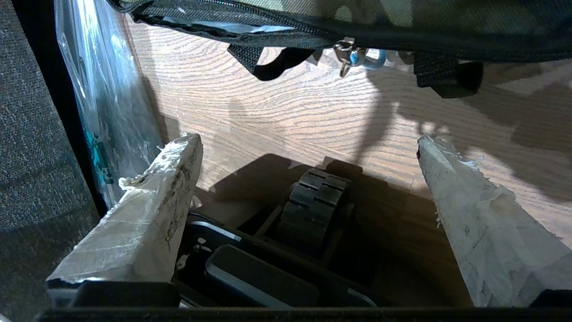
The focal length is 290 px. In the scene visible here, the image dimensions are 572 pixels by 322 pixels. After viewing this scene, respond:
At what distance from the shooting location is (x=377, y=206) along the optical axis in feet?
1.318

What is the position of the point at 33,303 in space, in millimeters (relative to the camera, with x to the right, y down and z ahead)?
(-492, 273, 550)

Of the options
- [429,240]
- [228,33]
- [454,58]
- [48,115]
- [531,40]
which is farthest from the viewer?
[48,115]

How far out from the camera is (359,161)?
0.383m

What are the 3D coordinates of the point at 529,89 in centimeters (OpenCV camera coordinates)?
(22.4, -6.8, 26.4)

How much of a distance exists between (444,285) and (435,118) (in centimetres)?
25.1

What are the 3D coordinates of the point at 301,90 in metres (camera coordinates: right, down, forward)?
(0.018, -0.093, 0.374)

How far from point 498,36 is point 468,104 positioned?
0.189m

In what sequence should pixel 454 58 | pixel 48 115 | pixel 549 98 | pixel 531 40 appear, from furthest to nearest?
1. pixel 48 115
2. pixel 549 98
3. pixel 454 58
4. pixel 531 40

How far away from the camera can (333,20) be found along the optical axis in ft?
0.508

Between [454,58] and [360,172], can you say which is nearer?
[454,58]

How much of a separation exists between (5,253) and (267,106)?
51.3 cm

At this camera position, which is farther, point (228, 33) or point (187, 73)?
point (187, 73)

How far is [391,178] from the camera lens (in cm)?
37.2

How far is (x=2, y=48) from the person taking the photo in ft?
1.329

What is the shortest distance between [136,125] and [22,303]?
0.399m

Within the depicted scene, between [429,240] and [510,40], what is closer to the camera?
[510,40]

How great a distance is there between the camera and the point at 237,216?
40.0 cm

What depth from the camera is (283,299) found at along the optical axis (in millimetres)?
213

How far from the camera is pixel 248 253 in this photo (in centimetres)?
24.8

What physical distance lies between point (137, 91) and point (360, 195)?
419 millimetres

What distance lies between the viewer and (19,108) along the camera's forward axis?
441 millimetres

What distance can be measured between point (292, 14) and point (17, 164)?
53.8 cm
